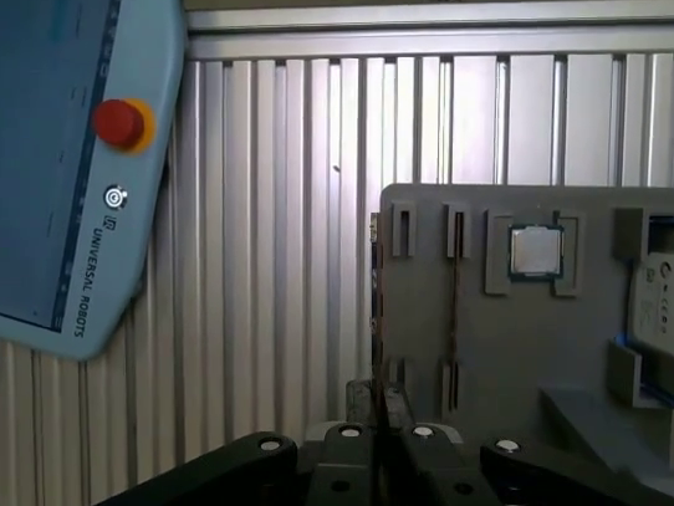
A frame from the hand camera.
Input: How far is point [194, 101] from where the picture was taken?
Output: about 36.3cm
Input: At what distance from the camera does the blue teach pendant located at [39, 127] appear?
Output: about 34.0cm
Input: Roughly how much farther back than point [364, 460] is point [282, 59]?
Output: about 25.8cm
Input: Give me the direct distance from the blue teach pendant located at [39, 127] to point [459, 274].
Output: about 31.2cm
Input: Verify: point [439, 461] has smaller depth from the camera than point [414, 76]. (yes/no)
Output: yes
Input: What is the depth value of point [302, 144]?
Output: about 35.7cm
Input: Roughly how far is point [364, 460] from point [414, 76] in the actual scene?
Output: about 30.2cm
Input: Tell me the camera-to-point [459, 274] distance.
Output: about 34.3cm
